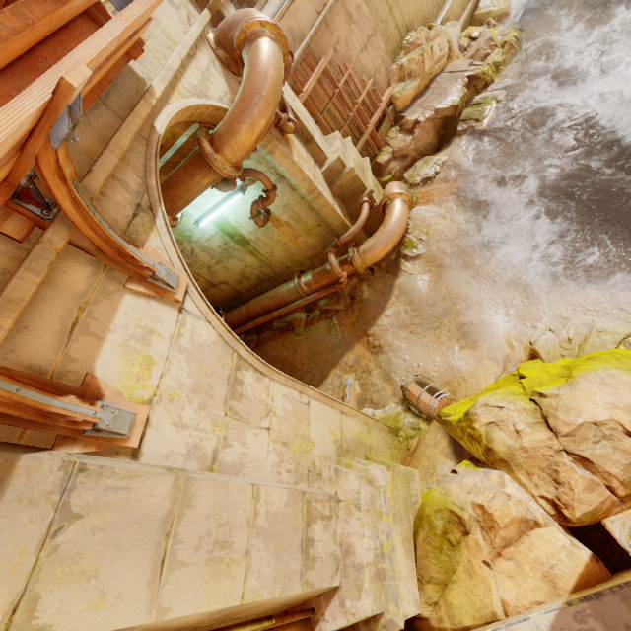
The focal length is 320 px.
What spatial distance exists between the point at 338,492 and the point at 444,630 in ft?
4.94

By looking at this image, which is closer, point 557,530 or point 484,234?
point 557,530

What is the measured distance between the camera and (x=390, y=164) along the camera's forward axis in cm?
853

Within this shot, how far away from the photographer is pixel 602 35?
7652 mm

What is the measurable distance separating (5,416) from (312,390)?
264 cm

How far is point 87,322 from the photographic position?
2.03 metres

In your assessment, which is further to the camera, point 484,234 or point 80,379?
point 484,234

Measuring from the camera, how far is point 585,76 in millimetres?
7473

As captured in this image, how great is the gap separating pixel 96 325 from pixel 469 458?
4.56m

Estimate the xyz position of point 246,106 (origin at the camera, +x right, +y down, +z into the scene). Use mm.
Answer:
(-864, -2628, 3977)

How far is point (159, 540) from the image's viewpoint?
69.7 inches

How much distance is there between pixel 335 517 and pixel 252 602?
1113 mm

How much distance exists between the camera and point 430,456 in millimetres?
4551

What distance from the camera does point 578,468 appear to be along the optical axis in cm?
321

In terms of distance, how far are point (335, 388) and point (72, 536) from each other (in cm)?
584

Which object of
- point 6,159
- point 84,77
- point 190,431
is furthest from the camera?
point 190,431

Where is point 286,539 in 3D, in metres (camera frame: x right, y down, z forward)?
(-0.23, 1.76, 2.47)

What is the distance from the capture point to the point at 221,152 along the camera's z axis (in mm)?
4250

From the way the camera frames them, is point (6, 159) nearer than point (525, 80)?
Yes

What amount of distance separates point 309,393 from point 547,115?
8932mm

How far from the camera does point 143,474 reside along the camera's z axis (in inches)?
71.5

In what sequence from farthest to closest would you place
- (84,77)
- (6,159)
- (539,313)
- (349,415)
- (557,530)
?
(539,313), (349,415), (557,530), (6,159), (84,77)

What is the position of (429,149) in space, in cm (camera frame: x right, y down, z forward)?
(307, -448, 852)
